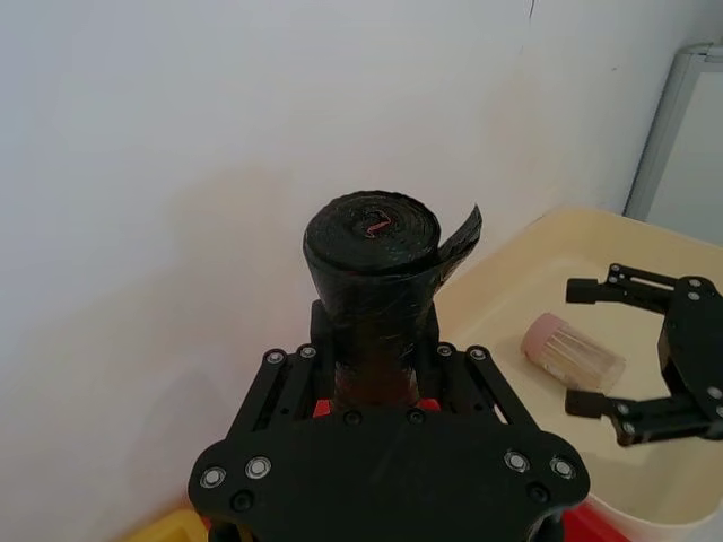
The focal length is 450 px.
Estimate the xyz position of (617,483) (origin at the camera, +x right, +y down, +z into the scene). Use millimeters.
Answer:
(203, 167, 348)

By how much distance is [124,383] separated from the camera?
0.743ft

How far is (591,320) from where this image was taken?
20.13 inches

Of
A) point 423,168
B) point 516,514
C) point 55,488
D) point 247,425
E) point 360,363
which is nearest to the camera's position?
point 516,514

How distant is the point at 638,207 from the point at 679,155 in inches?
3.87

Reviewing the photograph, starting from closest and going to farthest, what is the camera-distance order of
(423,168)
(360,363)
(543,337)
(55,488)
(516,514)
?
(516,514) → (360,363) → (55,488) → (423,168) → (543,337)

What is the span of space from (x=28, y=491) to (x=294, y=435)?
0.616 feet

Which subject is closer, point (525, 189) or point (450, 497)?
point (450, 497)

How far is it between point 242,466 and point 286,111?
193mm

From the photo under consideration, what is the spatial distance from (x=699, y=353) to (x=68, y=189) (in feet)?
0.977

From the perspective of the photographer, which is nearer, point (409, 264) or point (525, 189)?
point (409, 264)

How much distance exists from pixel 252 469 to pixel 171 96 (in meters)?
0.168

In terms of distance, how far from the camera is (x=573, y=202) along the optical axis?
0.587 m

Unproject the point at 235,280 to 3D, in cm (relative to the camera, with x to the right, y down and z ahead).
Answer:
(-7.2, 0.4, 25.6)

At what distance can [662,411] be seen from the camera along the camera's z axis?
8.12 inches

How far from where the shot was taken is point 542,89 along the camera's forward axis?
423 millimetres

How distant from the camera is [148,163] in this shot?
0.201 meters

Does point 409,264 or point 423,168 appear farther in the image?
point 423,168

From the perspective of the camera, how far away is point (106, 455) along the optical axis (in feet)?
0.770

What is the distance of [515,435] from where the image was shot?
110 millimetres

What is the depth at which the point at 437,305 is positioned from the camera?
439mm

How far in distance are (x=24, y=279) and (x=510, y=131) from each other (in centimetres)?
38.6

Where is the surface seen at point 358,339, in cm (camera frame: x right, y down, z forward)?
(-0.1, 2.3, 15.5)
